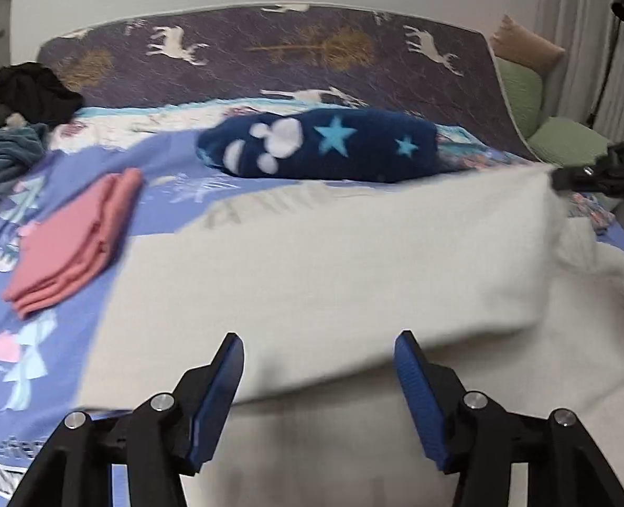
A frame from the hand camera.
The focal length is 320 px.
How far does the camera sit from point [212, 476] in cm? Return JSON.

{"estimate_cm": 12.1}

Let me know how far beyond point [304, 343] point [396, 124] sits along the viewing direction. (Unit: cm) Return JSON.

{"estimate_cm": 21.4}

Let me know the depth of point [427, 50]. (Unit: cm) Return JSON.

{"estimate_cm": 104.8}

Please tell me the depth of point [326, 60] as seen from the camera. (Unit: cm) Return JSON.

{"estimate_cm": 99.3}

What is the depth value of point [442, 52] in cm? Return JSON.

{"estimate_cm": 105.6}

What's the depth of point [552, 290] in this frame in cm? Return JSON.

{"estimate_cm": 23.5}

